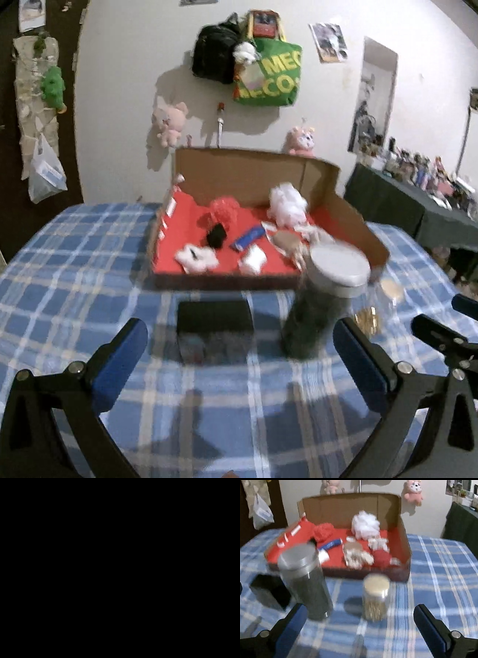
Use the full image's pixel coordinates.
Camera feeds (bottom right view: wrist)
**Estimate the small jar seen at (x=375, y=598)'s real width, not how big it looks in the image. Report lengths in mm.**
38 mm, roughly.

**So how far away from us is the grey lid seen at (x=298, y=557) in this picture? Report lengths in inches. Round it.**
6 in, roughly.

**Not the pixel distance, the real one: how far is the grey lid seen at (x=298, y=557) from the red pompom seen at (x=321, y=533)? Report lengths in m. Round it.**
0.27 m

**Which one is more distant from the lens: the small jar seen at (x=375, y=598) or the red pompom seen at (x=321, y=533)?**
The farther one is the red pompom.

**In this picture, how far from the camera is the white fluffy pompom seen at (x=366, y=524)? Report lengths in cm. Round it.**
That's 41 cm.

